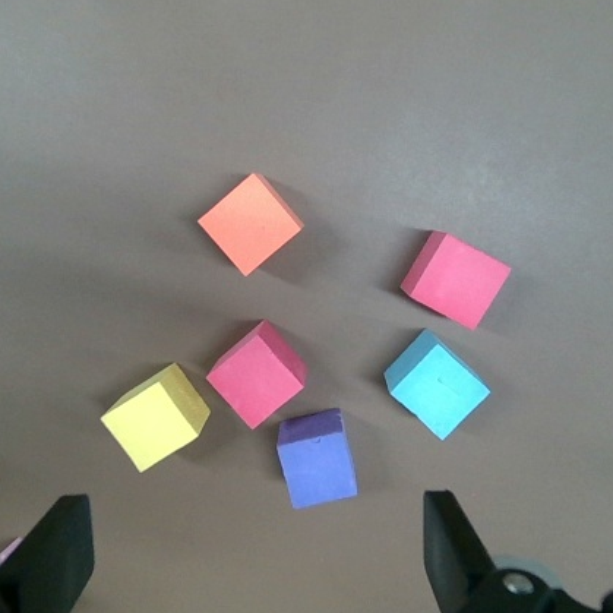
Q: I'm about to grab the orange block located at <252, 221>. How wide is it? (in centimetres) Round it.
A: 6
Q: open gripper how much for the yellow block located at <157, 416>? (in centimetres) Round it.
A: 8
Q: Give your best guess for how wide the purple block located at <313, 448> is. (in centimetres) Round it.
A: 6
Q: Determine the physical width of the light blue block located at <441, 389>. (in centimetres) Round it.
A: 7
Q: Range to the light blue block located at <441, 389>? (in centimetres) Round it.
A: 47
Q: how far is the purple block located at <313, 448> from the orange block located at <252, 221> in real life
(in centimetres) Round it.
A: 20
